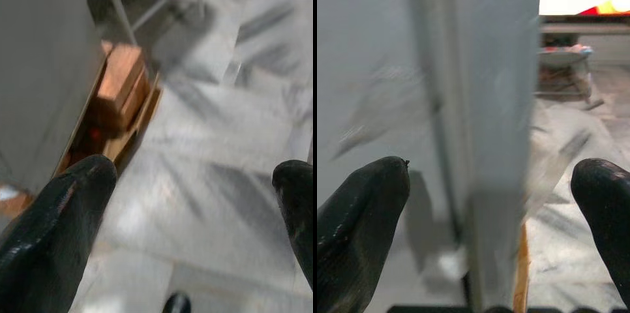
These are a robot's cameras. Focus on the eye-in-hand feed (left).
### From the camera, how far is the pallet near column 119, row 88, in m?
approx. 0.734 meters

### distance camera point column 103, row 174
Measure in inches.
approx. 3.8 inches

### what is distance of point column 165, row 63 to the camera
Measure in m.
approx. 1.013 meters

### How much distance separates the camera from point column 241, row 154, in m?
approx. 0.836 meters

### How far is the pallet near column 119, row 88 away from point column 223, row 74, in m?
approx. 0.436 meters

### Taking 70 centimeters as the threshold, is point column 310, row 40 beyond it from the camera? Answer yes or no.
yes

